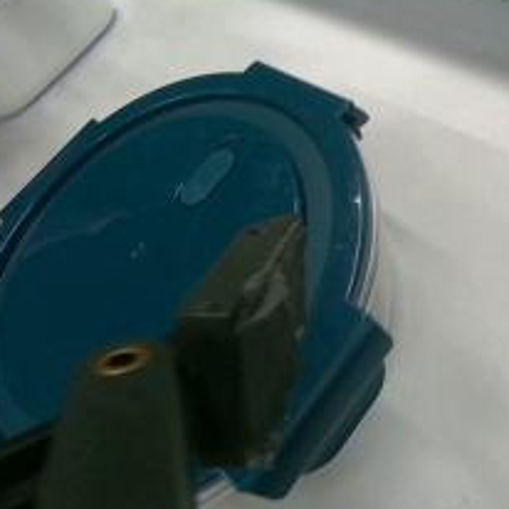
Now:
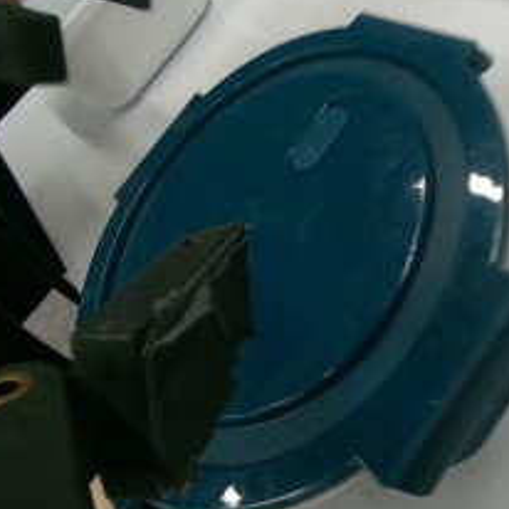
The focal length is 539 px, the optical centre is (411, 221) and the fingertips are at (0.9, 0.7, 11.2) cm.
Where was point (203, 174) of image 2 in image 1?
[92, 202]
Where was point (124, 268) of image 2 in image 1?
[4, 289]
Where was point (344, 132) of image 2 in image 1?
[230, 173]
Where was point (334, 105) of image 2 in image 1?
[223, 146]
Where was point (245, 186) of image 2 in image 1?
[133, 216]
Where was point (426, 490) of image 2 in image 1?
[280, 493]
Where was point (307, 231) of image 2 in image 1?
[189, 262]
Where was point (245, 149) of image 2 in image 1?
[136, 180]
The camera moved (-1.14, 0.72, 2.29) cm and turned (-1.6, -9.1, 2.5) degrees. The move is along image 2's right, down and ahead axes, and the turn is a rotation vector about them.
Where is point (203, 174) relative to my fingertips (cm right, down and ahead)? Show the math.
Same point in image 1: (92, 202)
Lens distortion: small
Corrected for the turn = (92, 202) rotated by (1.6, 9.1, -2.5) degrees = (197, 200)
Shift in y = 200 - 174 = 26 px
Pixels from centre = 200 - 221 = -21 px
Depth = (focal length * move down - pixels from centre * move ahead) / shift = (539 * 0.72 - (-21) * 2.29) / 26 = (388.08 - (-48.09)) / 26 = 436.17 / 26 = 16.8 cm
Right of the camera = (x - centre x) * depth / focal length = (203 - 411) * 16.8 / 539 = -6.5 cm
Down from the camera = (y - centre y) * depth / focal length = (174 - 221) * 16.8 / 539 = -1.5 cm
From the fingertips = (right, down, depth) - fingertips = (-6.5, -1.5, 16.8) - (0.9, 0.7, 11.2) = (-7.4, -2.2, 5.6) cm
Between the fingers? no
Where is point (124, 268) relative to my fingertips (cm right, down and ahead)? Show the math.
Same point in image 1: (4, 289)
Lens distortion: small, but the shift is too small to rely on once the turn is undone
Estimated depth ~ 17.4 cm
Right of the camera = (x - centre x) * depth / focal length = (124 - 411) * 17.4 / 539 = -9.3 cm
Down from the camera = (y - centre y) * depth / focal length = (268 - 221) * 17.4 / 539 = 1.5 cm
From the fingertips = (right, down, depth) - fingertips = (-9.3, 1.5, 17.4) - (0.9, 0.7, 11.2) = (-10.2, 0.8, 6.2) cm
Between the fingers? no
